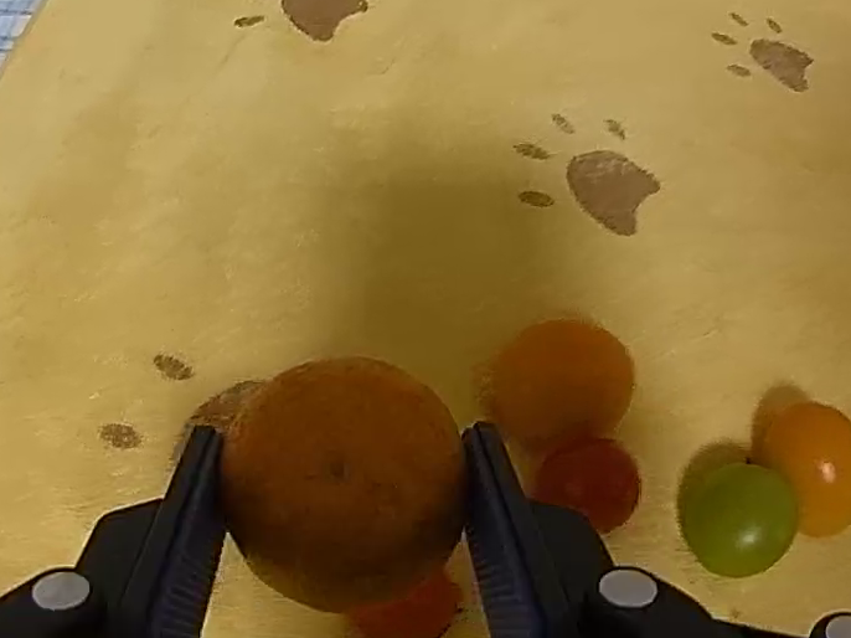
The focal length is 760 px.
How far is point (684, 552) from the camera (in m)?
0.192
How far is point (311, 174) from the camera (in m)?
0.271
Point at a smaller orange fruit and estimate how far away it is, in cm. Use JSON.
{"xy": [565, 381], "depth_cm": 20.0}
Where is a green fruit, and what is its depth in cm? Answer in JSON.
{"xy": [738, 518], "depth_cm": 17.8}
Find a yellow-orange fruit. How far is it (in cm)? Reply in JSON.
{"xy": [819, 464], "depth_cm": 18.6}
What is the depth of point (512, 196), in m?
0.272
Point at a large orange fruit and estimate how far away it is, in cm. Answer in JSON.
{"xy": [341, 480], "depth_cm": 9.9}
